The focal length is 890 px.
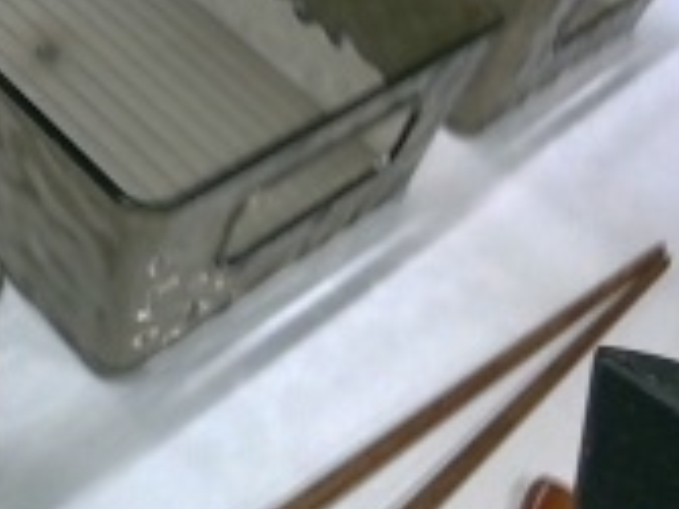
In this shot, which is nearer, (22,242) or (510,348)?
(22,242)

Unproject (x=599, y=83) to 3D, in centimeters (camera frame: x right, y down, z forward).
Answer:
(11.4, -7.5, 42.8)

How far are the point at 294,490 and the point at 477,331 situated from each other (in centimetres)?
9.4

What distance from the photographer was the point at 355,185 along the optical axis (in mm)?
292

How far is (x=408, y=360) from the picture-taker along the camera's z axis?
294mm

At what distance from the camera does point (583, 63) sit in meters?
0.436

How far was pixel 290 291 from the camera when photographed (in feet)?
0.973

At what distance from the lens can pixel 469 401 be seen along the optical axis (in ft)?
0.948

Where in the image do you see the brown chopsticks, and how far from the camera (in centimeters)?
(437,494), 26.0 centimeters

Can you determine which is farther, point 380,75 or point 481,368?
point 380,75

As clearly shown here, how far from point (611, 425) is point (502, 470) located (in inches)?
7.42

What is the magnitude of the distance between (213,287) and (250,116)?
0.106 meters

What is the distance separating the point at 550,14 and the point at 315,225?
121 mm

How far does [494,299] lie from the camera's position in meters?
0.323

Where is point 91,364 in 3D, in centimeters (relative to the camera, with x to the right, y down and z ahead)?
(-7.3, 3.2, 25.1)

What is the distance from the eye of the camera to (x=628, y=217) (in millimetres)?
374

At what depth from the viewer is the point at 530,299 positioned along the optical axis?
328 millimetres

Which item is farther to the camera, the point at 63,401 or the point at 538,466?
the point at 538,466
